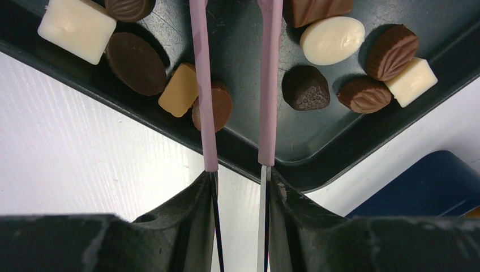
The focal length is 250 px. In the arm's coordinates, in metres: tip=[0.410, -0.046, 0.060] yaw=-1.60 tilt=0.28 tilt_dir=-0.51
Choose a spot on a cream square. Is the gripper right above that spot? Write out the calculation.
Cream square: at (415, 79)
Spot straight below the gripper: (232, 125)
Offset right in the picture ≈ 0.124 m
Offset up in the picture ≈ 0.037 m
Picture right, in the arm's axes = (cos(yaw), sin(yaw)) = (cos(-1.60), sin(-1.60)) = (-0.029, -1.000)
Picture up, in the arm's axes = (-sin(yaw), cos(yaw)) = (1.000, -0.029)
Move = offset right × picture right + offset up × picture up = 0.124 × (-0.029, -1.000) + 0.037 × (1.000, -0.029) = (0.033, -0.125) m
New position = tip + move = (0.410, -0.046) + (0.033, -0.125) = (0.443, -0.171) m
Distance to move = √(0.033² + (-0.125)²) = 0.129 m
Lined up (within 0.02 m)? 0.129 ≥ 0.02, so no
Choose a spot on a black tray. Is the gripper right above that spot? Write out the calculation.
Black tray: at (329, 137)
Spot straight below the gripper: (232, 125)
Offset right in the picture ≈ 0.082 m
Offset up in the picture ≈ -0.021 m
Picture right, in the arm's axes = (cos(yaw), sin(yaw)) = (cos(-1.60), sin(-1.60)) = (-0.029, -1.000)
Picture up, in the arm's axes = (-sin(yaw), cos(yaw)) = (1.000, -0.029)
Move = offset right × picture right + offset up × picture up = 0.082 × (-0.029, -1.000) + (-0.021) × (1.000, -0.029) = (-0.023, -0.081) m
New position = tip + move = (0.410, -0.046) + (-0.023, -0.081) = (0.387, -0.127) m
Distance to move = √((-0.023)² + (-0.081)²) = 0.084 m
Lined up (within 0.02 m)? 0.084 ≥ 0.02, so no
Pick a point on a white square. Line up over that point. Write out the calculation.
White square: at (77, 25)
Spot straight below the gripper: (232, 125)
Offset right in the picture ≈ -0.074 m
Offset up in the picture ≈ 0.079 m
Picture right, in the arm's axes = (cos(yaw), sin(yaw)) = (cos(-1.60), sin(-1.60)) = (-0.029, -1.000)
Picture up, in the arm's axes = (-sin(yaw), cos(yaw)) = (1.000, -0.029)
Move = offset right × picture right + offset up × picture up = -0.074 × (-0.029, -1.000) + 0.079 × (1.000, -0.029) = (0.081, 0.072) m
New position = tip + move = (0.410, -0.046) + (0.081, 0.072) = (0.491, 0.026) m
Distance to move = √(0.081² + 0.072²) = 0.108 m
Already lined up (within 0.02 m)? 0.108 ≥ 0.02, so no
